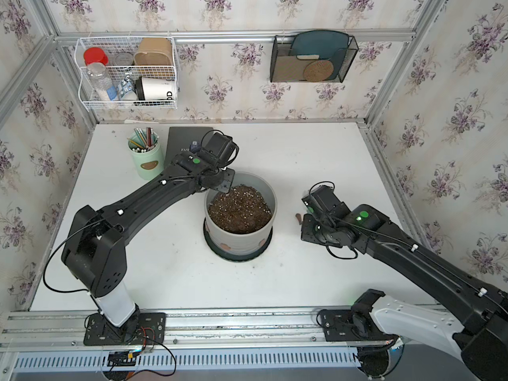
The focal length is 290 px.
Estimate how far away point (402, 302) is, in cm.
61.2
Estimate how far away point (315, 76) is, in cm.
101.0
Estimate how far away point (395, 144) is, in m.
1.13
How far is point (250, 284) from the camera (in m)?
0.83
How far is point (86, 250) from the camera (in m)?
0.48
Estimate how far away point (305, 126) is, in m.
1.23
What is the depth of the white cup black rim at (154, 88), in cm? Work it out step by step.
Real span ≈ 12.5 cm
Endpoints: (134, 88), (174, 88)
Apparent span = 174 − 134 = 40 px
Distance = focal length × real span ÷ apparent span = 290 × 12.5 ÷ 40 = 90.6 cm
